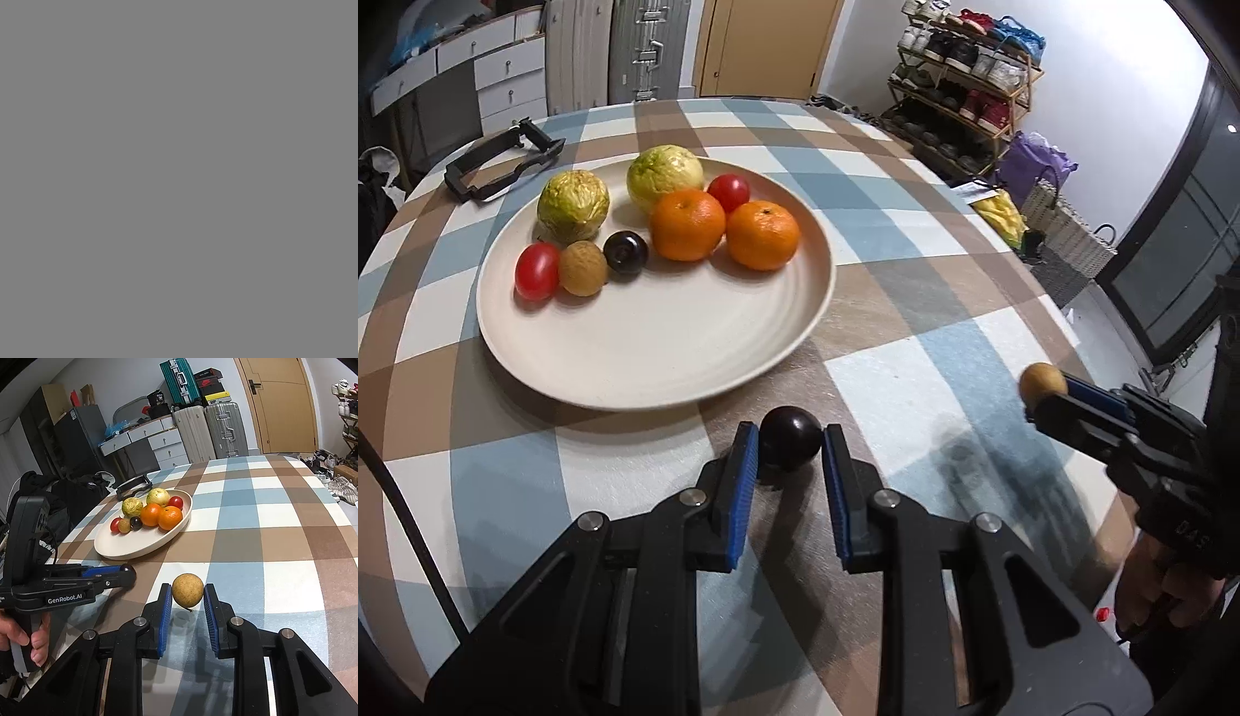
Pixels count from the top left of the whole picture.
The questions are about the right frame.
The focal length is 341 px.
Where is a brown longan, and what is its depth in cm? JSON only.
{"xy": [582, 269], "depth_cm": 13.8}
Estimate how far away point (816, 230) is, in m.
0.190
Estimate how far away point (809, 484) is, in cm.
13.1
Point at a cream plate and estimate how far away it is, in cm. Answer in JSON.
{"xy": [661, 353], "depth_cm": 14.8}
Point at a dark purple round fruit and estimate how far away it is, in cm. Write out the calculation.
Pixel: (791, 446)
Edge pixels: (783, 471), (796, 406)
Size in the image = sqrt((796 - 783)^2 + (471 - 406)^2) = 66 px
Actual size ≈ 2.4 cm
Distance from the camera = focal length * actual size / size in the image = 341 * 2.4 / 66 = 12.4 cm
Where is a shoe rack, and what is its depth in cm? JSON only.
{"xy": [964, 83], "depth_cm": 104.0}
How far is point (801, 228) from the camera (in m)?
0.200
